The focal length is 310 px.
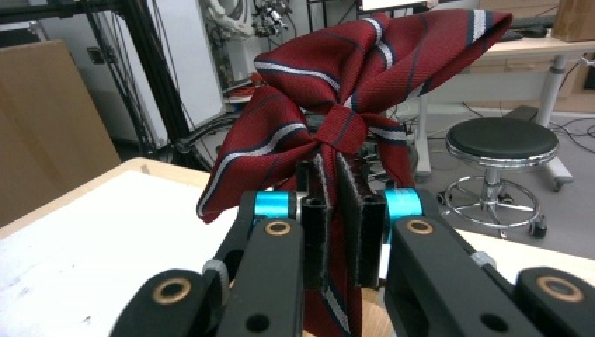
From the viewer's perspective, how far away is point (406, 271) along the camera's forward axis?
0.207 ft

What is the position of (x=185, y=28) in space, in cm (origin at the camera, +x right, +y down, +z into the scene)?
(-80.5, -100.4, 219.3)

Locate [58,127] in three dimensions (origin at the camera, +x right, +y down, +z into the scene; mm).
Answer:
(-1312, -223, 1659)

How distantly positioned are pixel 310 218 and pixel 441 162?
178.2 cm

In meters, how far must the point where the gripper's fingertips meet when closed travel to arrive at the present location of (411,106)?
2.37

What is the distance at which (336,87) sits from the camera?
11.2cm

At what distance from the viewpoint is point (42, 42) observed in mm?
1553

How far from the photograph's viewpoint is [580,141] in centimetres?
165.5

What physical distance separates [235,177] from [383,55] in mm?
68

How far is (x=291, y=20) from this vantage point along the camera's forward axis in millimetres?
2985

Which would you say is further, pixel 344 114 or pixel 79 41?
pixel 79 41

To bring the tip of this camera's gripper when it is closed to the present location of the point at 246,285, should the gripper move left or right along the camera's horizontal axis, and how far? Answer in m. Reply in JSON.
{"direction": "left", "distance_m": 0.018}

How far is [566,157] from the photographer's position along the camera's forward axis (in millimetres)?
1541

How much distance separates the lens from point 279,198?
8.4 centimetres

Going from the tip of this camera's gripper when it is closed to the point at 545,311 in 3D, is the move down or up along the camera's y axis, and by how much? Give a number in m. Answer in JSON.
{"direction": "down", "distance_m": 0.016}

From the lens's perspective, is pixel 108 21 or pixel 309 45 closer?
pixel 309 45

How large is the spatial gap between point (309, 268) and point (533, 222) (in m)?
1.31

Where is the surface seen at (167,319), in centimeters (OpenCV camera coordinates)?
(-2.1, 2.4, 4.8)

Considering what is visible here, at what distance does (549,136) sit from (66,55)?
2.21 metres

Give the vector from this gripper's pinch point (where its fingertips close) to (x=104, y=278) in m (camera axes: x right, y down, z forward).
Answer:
(-0.261, 0.139, 0.284)

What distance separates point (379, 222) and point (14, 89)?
2.02 metres

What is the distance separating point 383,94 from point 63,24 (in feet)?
8.33

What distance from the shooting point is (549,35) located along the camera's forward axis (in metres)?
1.15

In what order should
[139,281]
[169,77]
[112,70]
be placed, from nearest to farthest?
1. [139,281]
2. [112,70]
3. [169,77]

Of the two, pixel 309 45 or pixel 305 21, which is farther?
pixel 305 21

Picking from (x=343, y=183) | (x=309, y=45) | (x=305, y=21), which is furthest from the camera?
(x=305, y=21)

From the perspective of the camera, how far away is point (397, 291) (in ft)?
0.23
